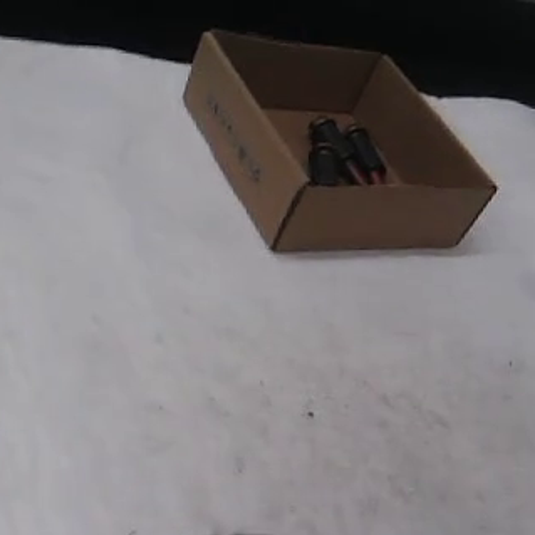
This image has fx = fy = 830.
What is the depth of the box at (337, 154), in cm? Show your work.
Physical size ≈ 18.2 cm
Endpoints: (201, 134), (488, 176)
Apparent size = √((488 − 201)² + (176 − 134)²) = 290 px
Distance from the camera = focal length × physical size ÷ apparent size = 830 × 18.2 ÷ 290 = 52.1 cm
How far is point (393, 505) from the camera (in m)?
0.374
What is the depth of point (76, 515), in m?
0.319
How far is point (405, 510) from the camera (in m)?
0.375
